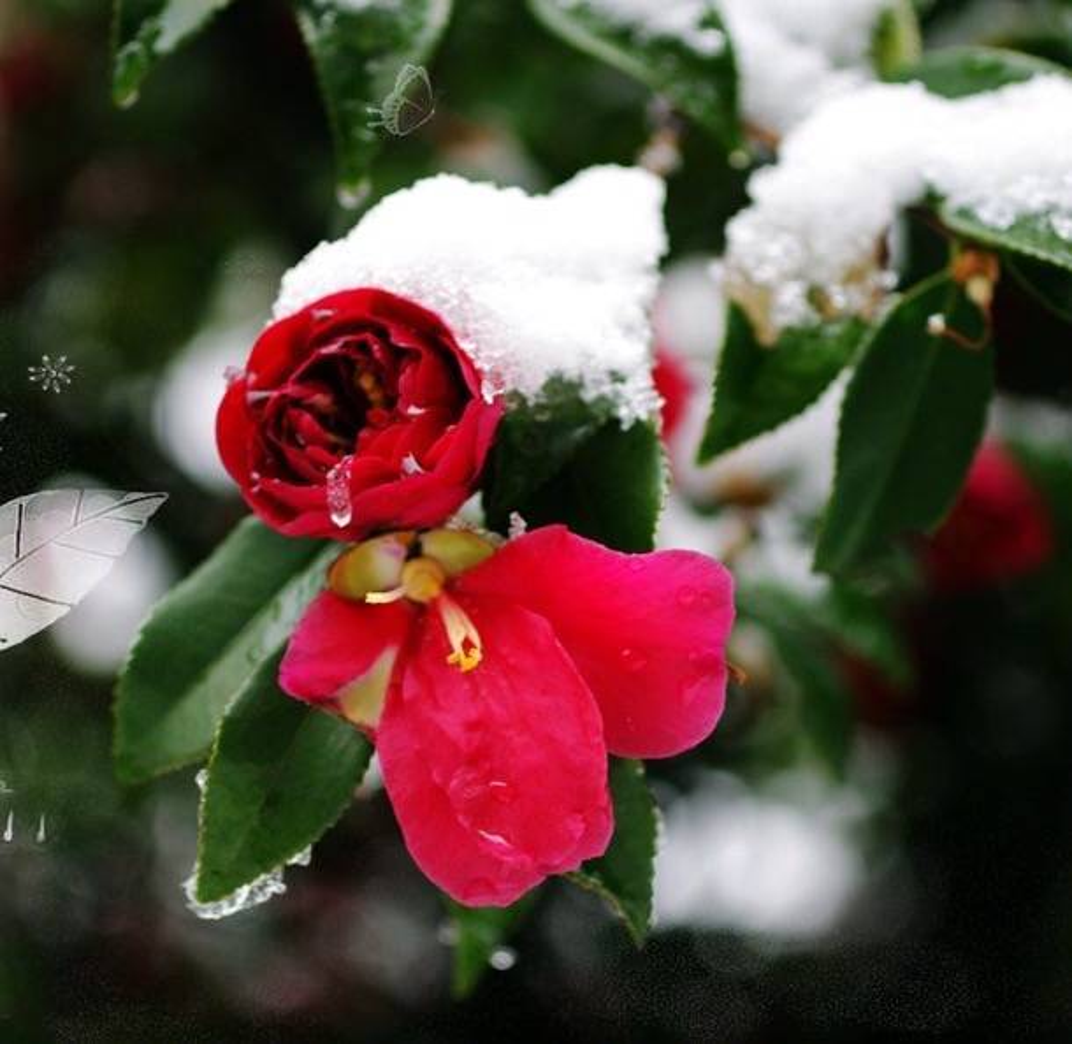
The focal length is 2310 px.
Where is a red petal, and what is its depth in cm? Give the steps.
Location: (496, 758)
Endpoints: (475, 600), (514, 899)
Size in the image = sqrt((514 - 475)**2 + (899 - 600)**2) = 302 px
Physical size ~ 4.4 cm
Distance = focal length * physical size / size in the image = 2310 * 4.4 / 302 = 33.7 cm
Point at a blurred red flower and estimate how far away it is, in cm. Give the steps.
Location: (990, 528)
Endpoints: (956, 589), (1021, 470)
Size in the image = sqrt((1021 - 956)**2 + (589 - 470)**2) = 136 px
Physical size ~ 3.4 cm
Distance = focal length * physical size / size in the image = 2310 * 3.4 / 136 = 57.8 cm
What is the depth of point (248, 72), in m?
0.648
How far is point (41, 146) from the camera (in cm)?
69.7
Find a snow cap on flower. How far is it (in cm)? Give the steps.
Location: (517, 276)
Endpoints: (320, 245), (651, 297)
Size in the image = sqrt((651 - 320)**2 + (297 - 245)**2) = 335 px
Physical size ~ 5.4 cm
Distance = focal length * physical size / size in the image = 2310 * 5.4 / 335 = 37.2 cm
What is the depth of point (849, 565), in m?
0.429
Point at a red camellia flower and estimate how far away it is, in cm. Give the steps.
Location: (512, 688)
Endpoints: (287, 691), (723, 659)
Size in the image = sqrt((723 - 287)**2 + (691 - 659)**2) = 437 px
Physical size ~ 6.5 cm
Distance = focal length * physical size / size in the image = 2310 * 6.5 / 437 = 34.4 cm
